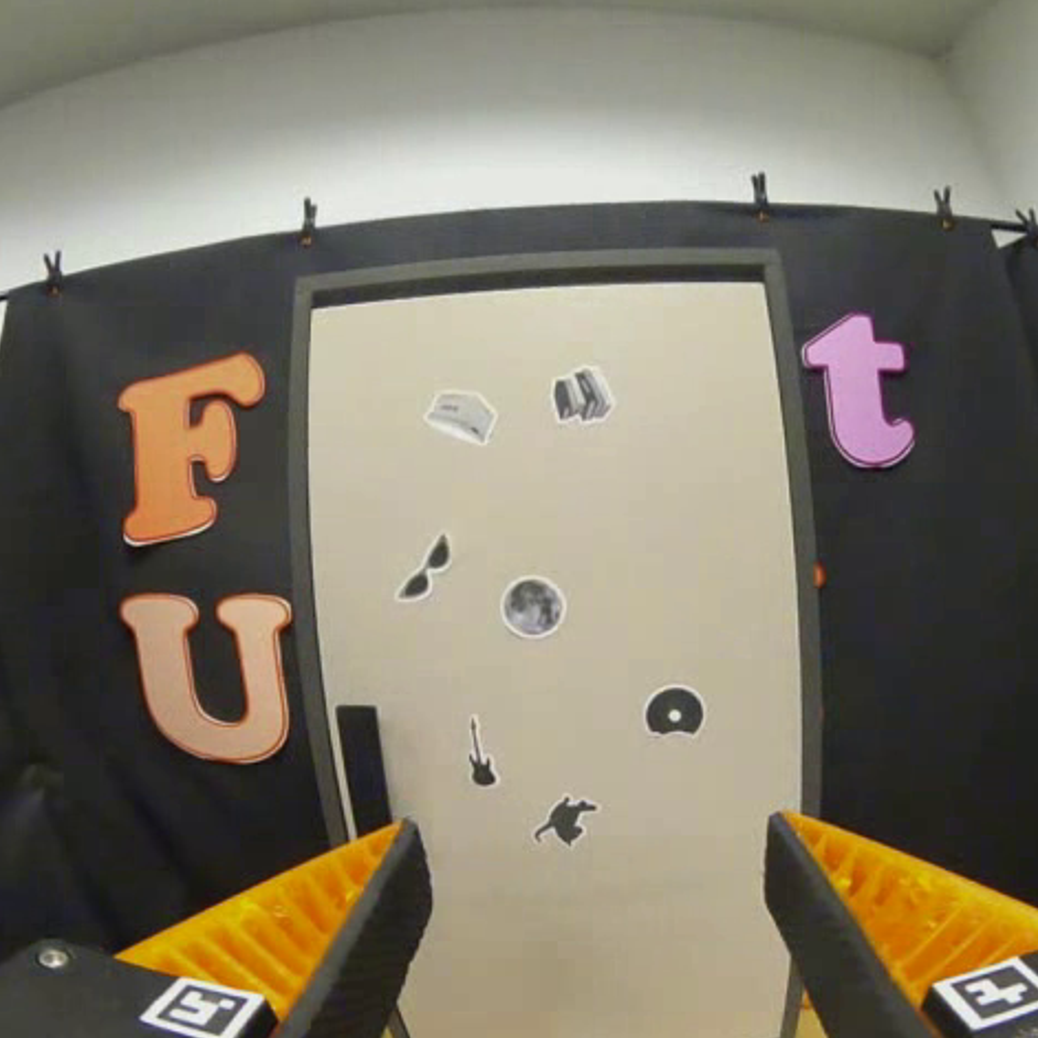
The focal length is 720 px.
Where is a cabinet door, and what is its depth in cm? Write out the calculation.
Location: (558, 920)
Edges: (319, 679), (817, 652)
Apparent size = sqrt((817 - 319)^2 + (679 - 652)^2) = 499 px
Actual size: about 36.0 cm
Distance = focal length * actual size / apparent size = 720 * 36.0 / 499 = 51.9 cm
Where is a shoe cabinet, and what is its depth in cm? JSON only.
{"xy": [558, 655], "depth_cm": 49.3}
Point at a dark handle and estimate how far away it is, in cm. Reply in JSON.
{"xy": [362, 765], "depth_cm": 46.5}
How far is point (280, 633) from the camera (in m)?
0.94
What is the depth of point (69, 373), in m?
1.00
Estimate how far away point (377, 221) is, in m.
1.06
